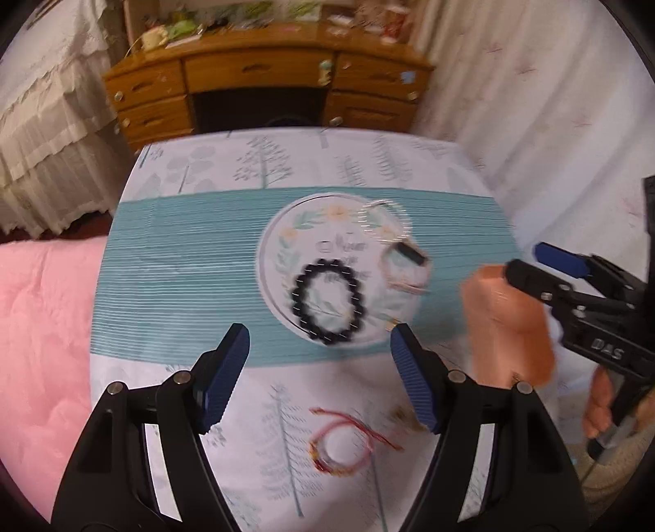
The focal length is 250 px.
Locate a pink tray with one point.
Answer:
(508, 323)

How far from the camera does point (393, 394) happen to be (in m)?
0.232

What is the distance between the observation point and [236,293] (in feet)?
0.866

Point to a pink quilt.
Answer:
(41, 348)

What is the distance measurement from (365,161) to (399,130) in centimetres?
64.6

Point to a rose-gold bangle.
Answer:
(405, 266)

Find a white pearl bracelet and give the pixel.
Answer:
[385,218]

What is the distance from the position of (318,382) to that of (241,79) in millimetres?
861

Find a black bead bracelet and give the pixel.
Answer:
[327,305]

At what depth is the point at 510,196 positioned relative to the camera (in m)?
0.470

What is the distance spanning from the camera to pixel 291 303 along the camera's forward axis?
0.266m

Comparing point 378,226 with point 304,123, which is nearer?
point 378,226

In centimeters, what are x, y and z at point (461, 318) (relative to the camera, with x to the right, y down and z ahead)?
(18.0, 7.9, 28.1)

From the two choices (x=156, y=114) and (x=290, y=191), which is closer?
(x=290, y=191)

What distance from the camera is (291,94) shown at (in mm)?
725

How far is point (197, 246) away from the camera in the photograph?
28.3 cm

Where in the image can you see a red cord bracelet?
(344, 440)

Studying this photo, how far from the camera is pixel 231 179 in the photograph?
33.7cm

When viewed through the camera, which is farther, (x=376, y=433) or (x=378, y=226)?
(x=378, y=226)

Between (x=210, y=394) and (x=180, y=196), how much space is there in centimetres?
32.3

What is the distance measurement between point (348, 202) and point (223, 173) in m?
0.192

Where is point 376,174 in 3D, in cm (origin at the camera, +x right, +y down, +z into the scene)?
(8.6, -13.2, 37.8)

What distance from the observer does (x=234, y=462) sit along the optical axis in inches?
7.04
